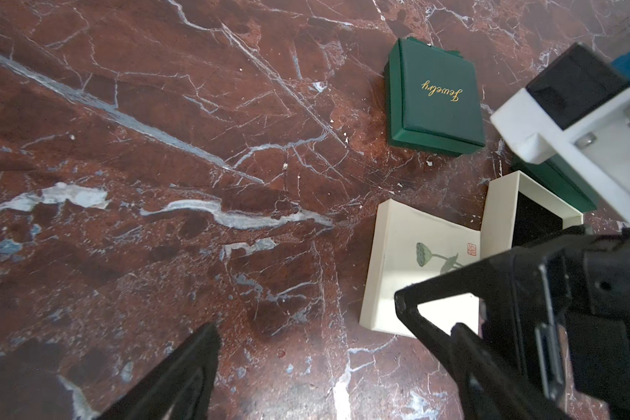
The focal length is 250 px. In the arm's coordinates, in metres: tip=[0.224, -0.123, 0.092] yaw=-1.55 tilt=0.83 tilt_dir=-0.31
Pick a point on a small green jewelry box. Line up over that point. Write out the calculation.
Small green jewelry box: at (433, 105)
Where the gripper would land: (295, 313)
Error right in the image ≈ 0.104 m
Error up in the image ≈ 0.152 m
Image right, in the arm's axes = (cos(yaw), sin(yaw)) = (cos(-1.55), sin(-1.55)) = (0.021, -1.000)
Image up, in the arm's axes = (-sin(yaw), cos(yaw)) = (1.000, 0.021)
Move = error right × image right + error up × image up = 0.104 × (0.021, -1.000) + 0.152 × (1.000, 0.021) = (0.154, -0.101) m
New position = tip + move = (0.224, -0.123) + (0.154, -0.101) = (0.378, -0.224) m
Length of the move = √(0.154² + (-0.101)²) = 0.184 m
Lined up already (within 0.02 m)? 0.184 ≥ 0.02, so no
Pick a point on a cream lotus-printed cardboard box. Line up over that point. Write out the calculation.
Cream lotus-printed cardboard box: at (423, 246)
Where the gripper would land: (295, 313)
Error right in the image ≈ 0.092 m
Error up in the image ≈ 0.043 m
Image right, in the arm's axes = (cos(yaw), sin(yaw)) = (cos(-1.55), sin(-1.55)) = (0.021, -1.000)
Image up, in the arm's axes = (-sin(yaw), cos(yaw)) = (1.000, 0.021)
Move = error right × image right + error up × image up = 0.092 × (0.021, -1.000) + 0.043 × (1.000, 0.021) = (0.045, -0.091) m
New position = tip + move = (0.224, -0.123) + (0.045, -0.091) = (0.269, -0.214) m
Length of the move = √(0.045² + (-0.091)²) = 0.102 m
Lined up already (within 0.02 m)? 0.102 ≥ 0.02, so no
